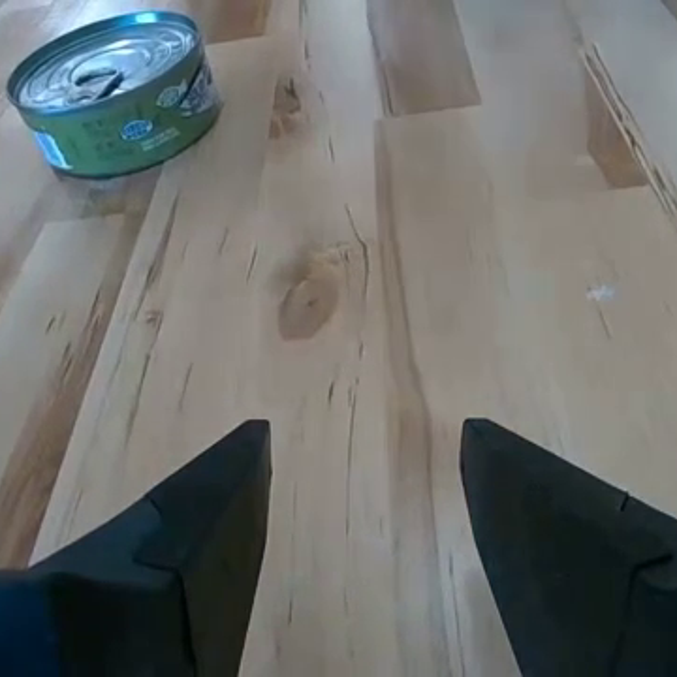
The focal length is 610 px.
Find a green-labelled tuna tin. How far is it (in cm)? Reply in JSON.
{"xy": [111, 87], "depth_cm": 24.3}
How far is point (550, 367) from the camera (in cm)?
15.6
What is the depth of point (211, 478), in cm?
7.9
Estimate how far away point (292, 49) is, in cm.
30.6
